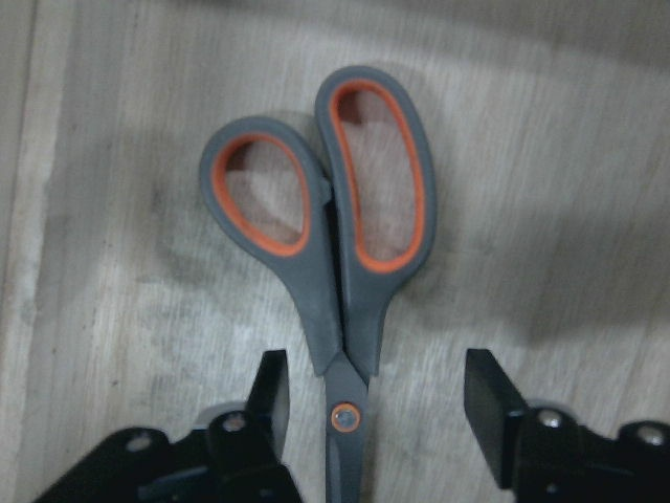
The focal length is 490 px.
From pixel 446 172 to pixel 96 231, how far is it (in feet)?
0.386

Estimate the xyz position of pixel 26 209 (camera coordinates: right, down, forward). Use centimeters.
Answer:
(-8.5, -1.1, 13.0)

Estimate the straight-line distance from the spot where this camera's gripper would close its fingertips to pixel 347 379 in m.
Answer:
0.016

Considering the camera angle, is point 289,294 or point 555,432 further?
point 289,294

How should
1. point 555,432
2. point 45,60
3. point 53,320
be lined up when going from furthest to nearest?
point 53,320 > point 45,60 > point 555,432

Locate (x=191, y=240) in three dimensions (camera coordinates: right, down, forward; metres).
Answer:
(-0.052, -0.003, 0.168)

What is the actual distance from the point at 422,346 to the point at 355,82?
0.304ft

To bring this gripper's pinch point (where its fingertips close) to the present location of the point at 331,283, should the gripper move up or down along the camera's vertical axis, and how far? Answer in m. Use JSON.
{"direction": "up", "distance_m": 0.028}

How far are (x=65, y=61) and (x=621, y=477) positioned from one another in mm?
161

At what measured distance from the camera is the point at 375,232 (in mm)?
168

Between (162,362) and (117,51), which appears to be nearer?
(117,51)

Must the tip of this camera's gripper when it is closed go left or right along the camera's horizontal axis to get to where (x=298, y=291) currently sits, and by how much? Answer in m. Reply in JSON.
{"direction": "left", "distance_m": 0.026}

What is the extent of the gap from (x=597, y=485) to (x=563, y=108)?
0.116m

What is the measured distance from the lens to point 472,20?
0.157 metres

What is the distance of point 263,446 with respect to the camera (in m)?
0.094

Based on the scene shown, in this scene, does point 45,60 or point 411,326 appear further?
point 411,326

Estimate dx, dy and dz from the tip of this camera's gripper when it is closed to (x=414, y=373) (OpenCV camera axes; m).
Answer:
(0.014, 0.006, 0.017)

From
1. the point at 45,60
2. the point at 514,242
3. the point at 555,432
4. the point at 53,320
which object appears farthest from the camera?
the point at 514,242

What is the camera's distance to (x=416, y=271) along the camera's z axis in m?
0.161

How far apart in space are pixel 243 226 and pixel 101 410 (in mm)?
89

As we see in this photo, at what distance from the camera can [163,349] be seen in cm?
17.5

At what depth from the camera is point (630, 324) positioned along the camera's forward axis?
0.566ft

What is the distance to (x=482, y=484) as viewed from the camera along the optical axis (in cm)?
18.4

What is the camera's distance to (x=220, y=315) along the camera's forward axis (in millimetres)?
173

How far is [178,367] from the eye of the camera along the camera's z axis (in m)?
0.176

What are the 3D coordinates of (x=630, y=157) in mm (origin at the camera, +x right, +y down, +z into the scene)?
(96, -31, 164)

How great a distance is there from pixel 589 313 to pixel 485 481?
0.241 ft
